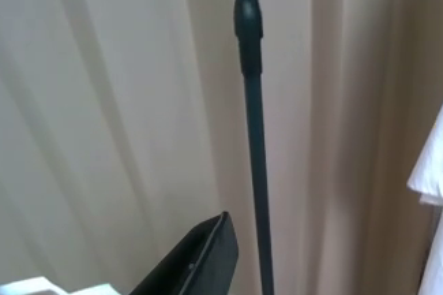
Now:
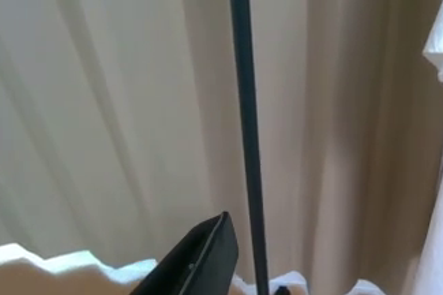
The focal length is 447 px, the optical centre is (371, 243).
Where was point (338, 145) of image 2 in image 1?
[340, 204]
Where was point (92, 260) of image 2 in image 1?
[111, 292]
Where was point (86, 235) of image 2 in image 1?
[108, 271]
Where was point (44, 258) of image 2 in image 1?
[69, 292]
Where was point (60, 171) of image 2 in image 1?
[86, 217]
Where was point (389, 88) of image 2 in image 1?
[385, 153]
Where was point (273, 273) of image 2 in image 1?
out of view
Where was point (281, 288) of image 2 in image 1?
out of view
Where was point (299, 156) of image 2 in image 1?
[304, 209]
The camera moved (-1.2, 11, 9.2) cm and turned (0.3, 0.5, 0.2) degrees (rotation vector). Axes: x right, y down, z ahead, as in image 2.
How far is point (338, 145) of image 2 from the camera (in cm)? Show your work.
Match in image 1: (340, 204)
Lens distortion: small
Without the rotation = (340, 204) rotated by (-0.3, -0.5, -0.2) degrees = (336, 206)
Parallax in y = 206 - 145 = 61 px
Pixels from centre = 206 - 243 = -37 px
Depth = (focal length × move down - pixels from centre × move ahead) / parallax = (447 × 11 - (-37) × 9.2) / 61 = (4917 - (-340.4)) / 61 = 5257.4 / 61 = 86.2 cm
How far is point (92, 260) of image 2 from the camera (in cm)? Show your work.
Match in image 1: (111, 292)
Lens distortion: small
Without the rotation = (111, 292) rotated by (-0.3, -0.5, -0.2) degrees = (106, 296)
Parallax in y = 296 - 260 = 36 px
Pixels from centre = 296 - 243 = 53 px
Depth = (focal length × move down - pixels from centre × move ahead) / parallax = (447 × 11 - 53 × 9.2) / 36 = (4917 - 487.6) / 36 = 4429.4 / 36 = 123.0 cm
